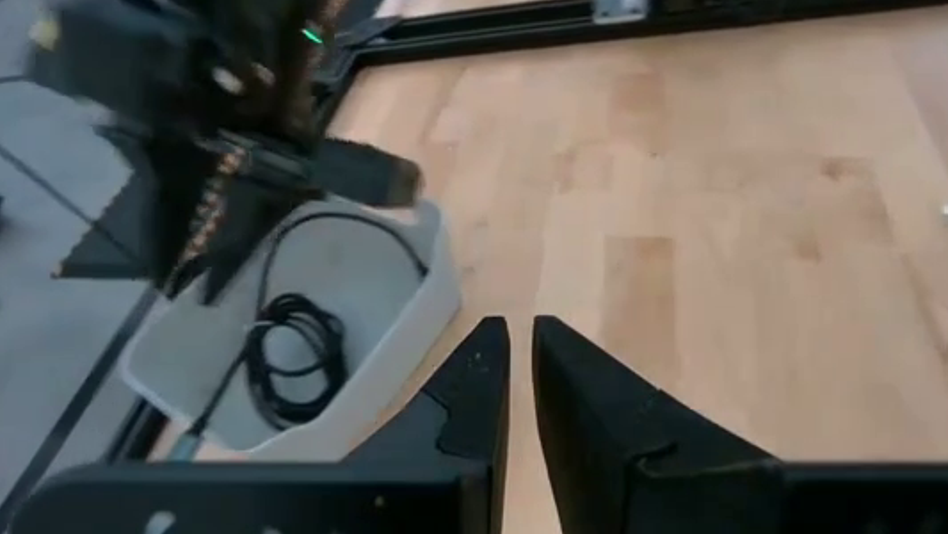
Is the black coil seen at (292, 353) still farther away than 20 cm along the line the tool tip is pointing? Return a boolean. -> true
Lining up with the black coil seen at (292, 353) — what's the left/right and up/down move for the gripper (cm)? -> left by 14.0 cm, then down by 16.0 cm
